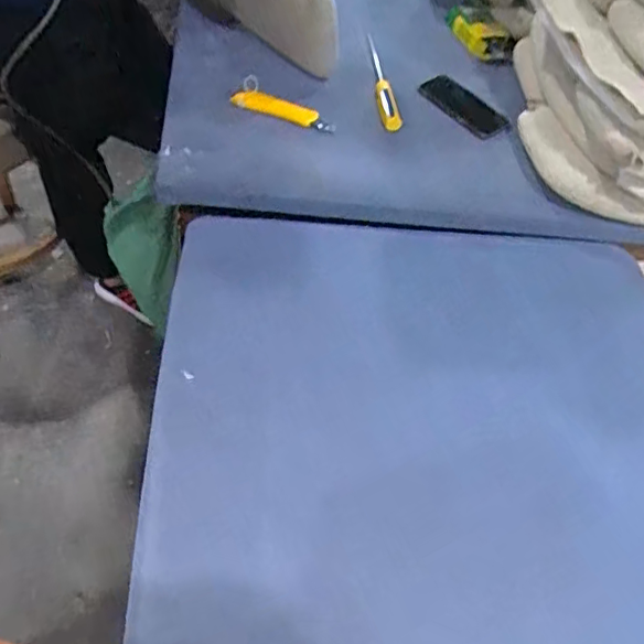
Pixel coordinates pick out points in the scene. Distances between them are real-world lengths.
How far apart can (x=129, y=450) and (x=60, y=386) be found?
0.883 feet

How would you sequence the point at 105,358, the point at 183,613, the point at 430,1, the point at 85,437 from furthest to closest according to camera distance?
the point at 105,358 > the point at 85,437 > the point at 430,1 > the point at 183,613

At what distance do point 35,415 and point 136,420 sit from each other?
0.804 feet

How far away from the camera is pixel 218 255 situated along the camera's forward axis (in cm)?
83.0

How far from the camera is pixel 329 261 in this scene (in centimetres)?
85.6

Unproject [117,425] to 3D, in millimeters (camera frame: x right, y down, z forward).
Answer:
(-502, 253, 1533)

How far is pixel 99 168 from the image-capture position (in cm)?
164.5

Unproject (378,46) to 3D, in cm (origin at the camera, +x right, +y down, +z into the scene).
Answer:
(9.4, -45.7, 103.7)

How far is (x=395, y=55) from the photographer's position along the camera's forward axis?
1050 mm

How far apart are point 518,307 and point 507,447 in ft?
0.712

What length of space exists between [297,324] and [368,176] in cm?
28.6

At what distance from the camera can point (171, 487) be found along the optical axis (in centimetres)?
68.0

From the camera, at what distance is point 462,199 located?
970 millimetres

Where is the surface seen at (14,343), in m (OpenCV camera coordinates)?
(-0.796, 0.056, 1.619)

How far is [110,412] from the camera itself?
61.51 inches

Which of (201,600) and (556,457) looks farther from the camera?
(556,457)

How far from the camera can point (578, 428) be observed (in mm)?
779

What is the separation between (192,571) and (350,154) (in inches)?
25.12

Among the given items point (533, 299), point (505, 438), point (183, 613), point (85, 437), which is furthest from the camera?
point (85, 437)

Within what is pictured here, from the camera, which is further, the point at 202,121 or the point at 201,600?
the point at 202,121

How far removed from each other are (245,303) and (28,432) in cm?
97.7

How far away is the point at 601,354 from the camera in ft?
2.731

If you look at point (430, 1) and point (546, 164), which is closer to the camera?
point (546, 164)
